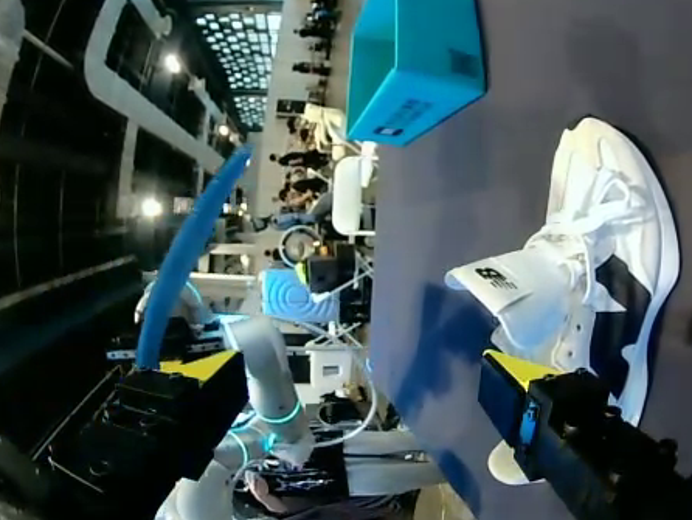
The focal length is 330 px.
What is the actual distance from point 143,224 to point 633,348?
775.6 cm

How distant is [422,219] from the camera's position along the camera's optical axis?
63.7 cm

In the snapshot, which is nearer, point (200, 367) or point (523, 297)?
point (200, 367)

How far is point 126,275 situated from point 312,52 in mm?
6395

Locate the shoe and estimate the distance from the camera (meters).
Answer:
[595,263], 0.165 meters

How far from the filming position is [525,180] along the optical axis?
333mm

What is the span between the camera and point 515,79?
0.325 meters

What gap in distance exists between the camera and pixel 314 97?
654.2 cm

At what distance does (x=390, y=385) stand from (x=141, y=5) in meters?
7.793

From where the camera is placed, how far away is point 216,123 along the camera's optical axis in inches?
293.45

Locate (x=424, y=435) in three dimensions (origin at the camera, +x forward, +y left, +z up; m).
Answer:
(0.581, -0.153, -0.359)

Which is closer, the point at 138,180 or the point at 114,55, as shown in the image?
the point at 114,55

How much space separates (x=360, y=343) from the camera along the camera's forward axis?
420.9 centimetres

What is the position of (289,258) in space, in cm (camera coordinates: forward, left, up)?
(336.4, 58.9, 1.3)

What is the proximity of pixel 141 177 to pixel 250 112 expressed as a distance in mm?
3219

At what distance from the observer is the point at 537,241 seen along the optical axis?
192 millimetres

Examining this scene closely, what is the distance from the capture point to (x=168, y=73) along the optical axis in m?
5.934
